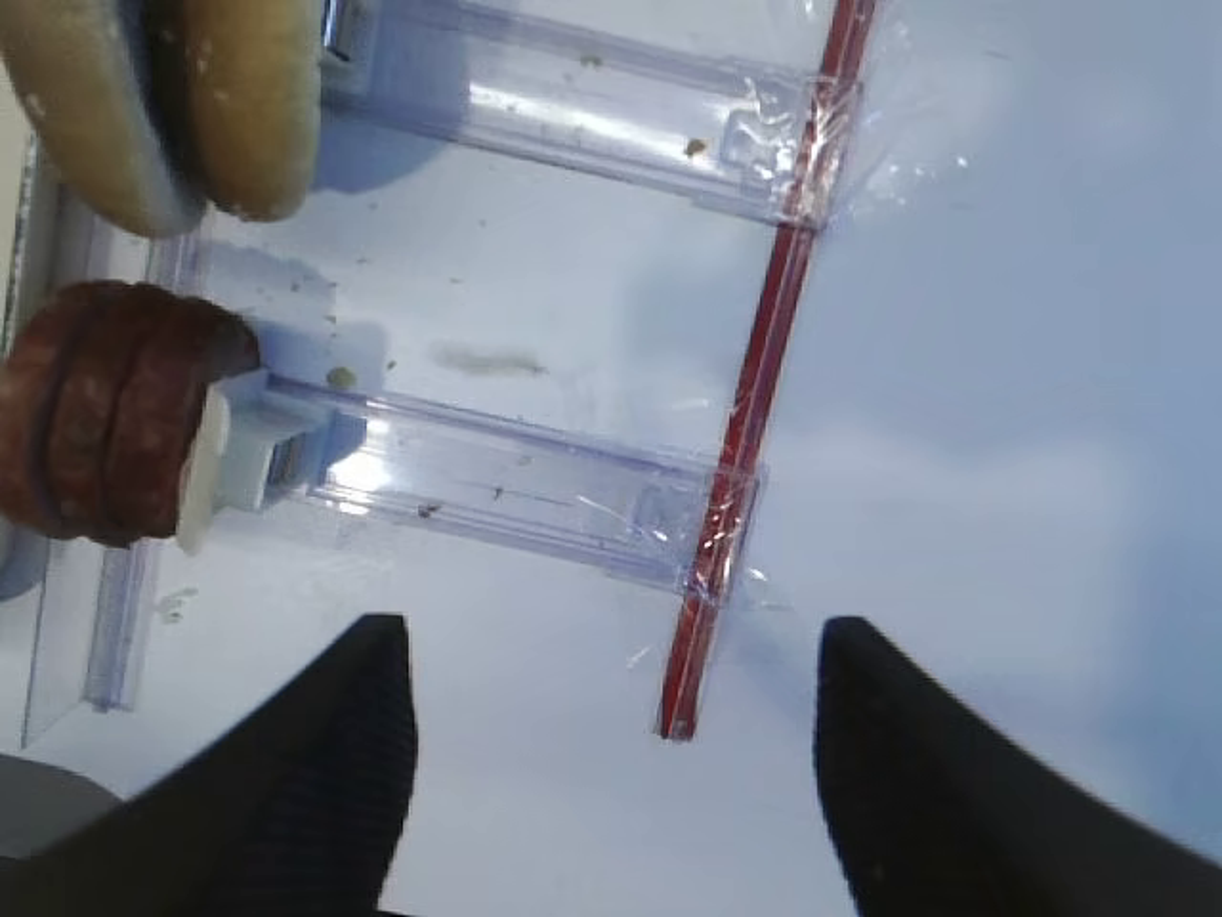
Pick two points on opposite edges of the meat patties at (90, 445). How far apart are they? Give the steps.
Physical size: about 6.4 cm
Endpoints: (48, 535), (165, 291)
Size in the image = sqrt((165 - 48)^2 + (535 - 291)^2) = 271 px
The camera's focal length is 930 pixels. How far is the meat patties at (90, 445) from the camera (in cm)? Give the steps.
Distance from the camera = focal length * physical size / size in the image = 930 * 6.4 / 271 = 22.0 cm
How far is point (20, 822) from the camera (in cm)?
28.6
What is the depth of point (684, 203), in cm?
25.6
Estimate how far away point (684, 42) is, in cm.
24.9
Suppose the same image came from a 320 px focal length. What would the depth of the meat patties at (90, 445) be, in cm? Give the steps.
Distance from the camera = focal length * physical size / size in the image = 320 * 6.4 / 271 = 7.6 cm
